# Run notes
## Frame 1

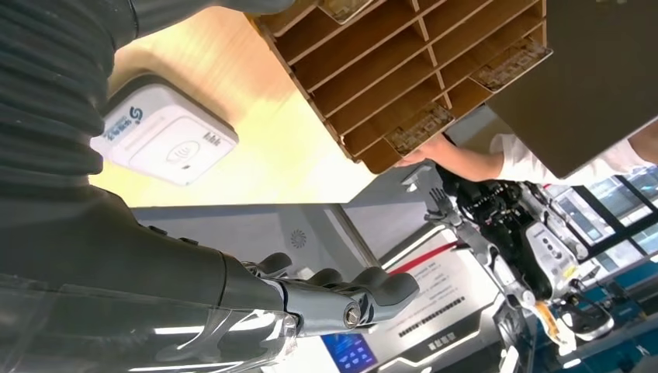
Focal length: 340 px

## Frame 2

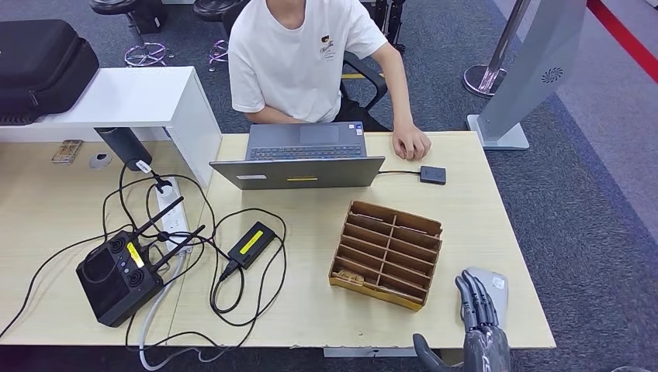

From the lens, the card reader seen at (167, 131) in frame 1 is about 11.4 in away.
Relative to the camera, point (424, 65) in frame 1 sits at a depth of 10.9 in.
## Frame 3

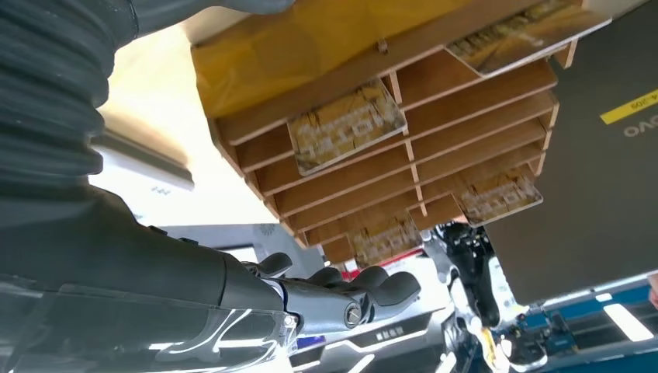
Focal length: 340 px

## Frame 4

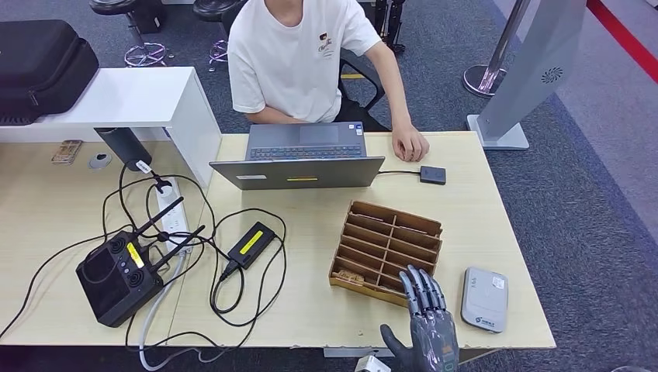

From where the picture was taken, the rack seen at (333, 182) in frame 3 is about 9.3 in away.
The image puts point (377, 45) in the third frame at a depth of 6.7 in.
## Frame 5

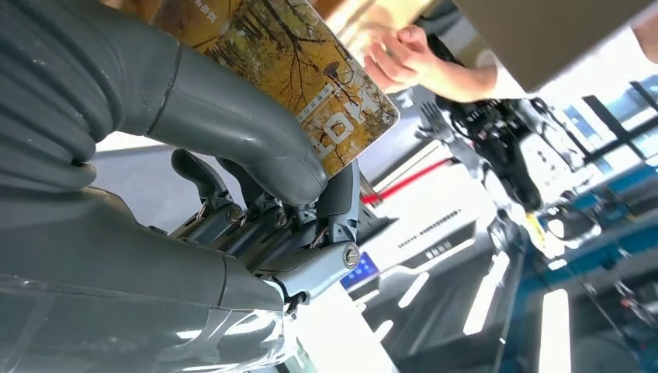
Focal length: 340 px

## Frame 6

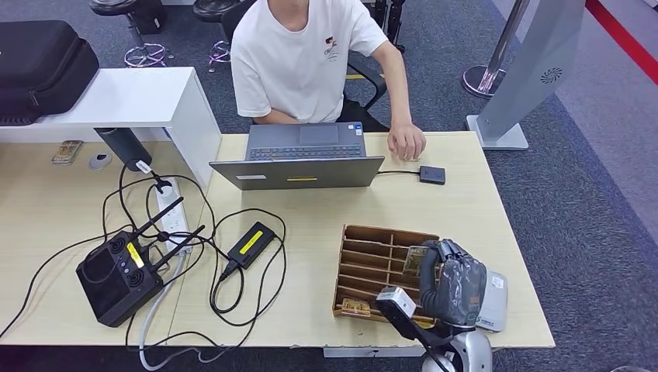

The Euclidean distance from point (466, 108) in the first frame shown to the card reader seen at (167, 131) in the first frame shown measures 10.6 in.
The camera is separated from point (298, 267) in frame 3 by 60.5 in.
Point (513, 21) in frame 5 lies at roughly 9.4 in from the camera.
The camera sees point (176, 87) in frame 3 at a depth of 9.0 in.
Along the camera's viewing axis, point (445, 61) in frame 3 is 7.5 in out.
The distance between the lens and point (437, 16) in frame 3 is 6.6 in.
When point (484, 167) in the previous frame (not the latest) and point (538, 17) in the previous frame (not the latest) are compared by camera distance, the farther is point (484, 167) in the previous frame (not the latest).
